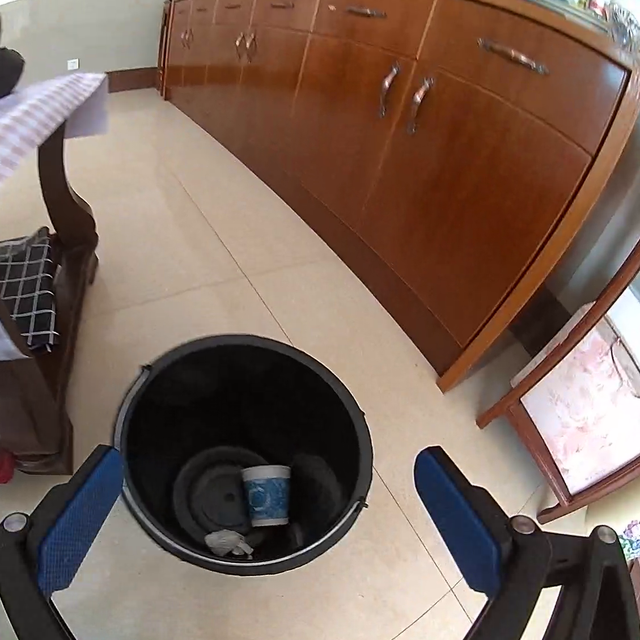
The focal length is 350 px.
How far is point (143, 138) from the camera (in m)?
1.297
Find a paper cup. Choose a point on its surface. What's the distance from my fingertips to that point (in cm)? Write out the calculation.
Where the fingertips would meet: at (271, 443), depth ≈ 12.9 cm
Paper cup: at (266, 494), depth ≈ 44.8 cm
Forward = object depth − fingertip depth = 44.8 − 12.9 = 31.9 cm
Right of the fingertips ≈ -0.4 cm
Down from the fingertips ≈ 16.4 cm
Distance = √(forward² + right² + down²) = √(31.9² + (-0.4)² + 16.4²) = 35.9 cm
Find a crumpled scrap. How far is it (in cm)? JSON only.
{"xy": [228, 543], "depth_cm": 40.9}
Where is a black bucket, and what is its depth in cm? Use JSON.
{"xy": [245, 450], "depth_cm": 52.6}
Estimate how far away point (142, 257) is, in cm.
79.0
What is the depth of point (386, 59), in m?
0.509
